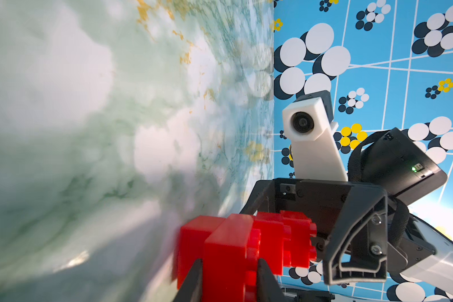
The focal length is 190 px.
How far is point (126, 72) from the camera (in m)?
0.075
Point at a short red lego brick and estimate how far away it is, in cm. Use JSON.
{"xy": [225, 248], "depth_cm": 8.7}
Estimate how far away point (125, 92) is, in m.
0.075
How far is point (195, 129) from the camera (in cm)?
12.9
